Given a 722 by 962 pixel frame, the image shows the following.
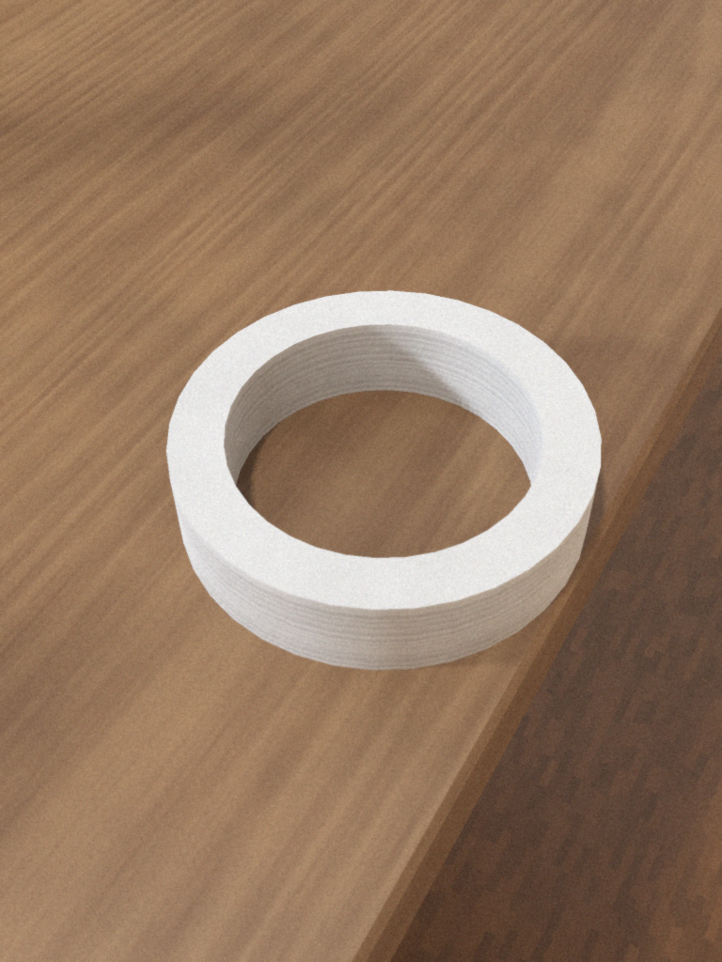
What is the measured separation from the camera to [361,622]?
0.243 m

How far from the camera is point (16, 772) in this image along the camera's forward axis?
9.53 inches

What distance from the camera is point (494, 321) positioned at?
29.7 cm

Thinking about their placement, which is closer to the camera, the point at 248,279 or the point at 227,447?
the point at 227,447

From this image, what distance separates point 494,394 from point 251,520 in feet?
0.260

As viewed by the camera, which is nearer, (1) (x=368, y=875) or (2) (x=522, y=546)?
(1) (x=368, y=875)

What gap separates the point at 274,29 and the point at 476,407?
220 mm

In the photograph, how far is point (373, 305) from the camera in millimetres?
302

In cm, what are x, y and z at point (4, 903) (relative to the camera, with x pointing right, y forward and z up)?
(-7.0, 22.4, -8.3)

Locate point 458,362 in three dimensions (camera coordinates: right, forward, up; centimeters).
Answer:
(2.5, 30.0, 3.1)

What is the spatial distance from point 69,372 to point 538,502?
0.142 meters

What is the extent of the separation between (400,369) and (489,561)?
0.263 feet

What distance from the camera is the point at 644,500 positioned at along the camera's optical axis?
1.431m

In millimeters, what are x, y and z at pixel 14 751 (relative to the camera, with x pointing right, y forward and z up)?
(-74, 245, -58)

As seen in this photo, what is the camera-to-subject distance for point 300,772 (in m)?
0.241

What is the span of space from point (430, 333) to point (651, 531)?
3.795ft

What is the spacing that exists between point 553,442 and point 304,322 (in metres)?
0.074

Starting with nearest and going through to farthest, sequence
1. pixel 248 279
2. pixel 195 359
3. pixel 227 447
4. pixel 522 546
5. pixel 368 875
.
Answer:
pixel 368 875 < pixel 522 546 < pixel 227 447 < pixel 195 359 < pixel 248 279

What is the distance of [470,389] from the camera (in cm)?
30.4

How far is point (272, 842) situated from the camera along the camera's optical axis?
0.759 ft

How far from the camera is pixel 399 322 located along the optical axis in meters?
0.298

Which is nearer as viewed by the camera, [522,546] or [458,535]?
[522,546]

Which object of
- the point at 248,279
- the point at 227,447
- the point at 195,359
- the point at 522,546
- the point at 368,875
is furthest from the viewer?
the point at 248,279
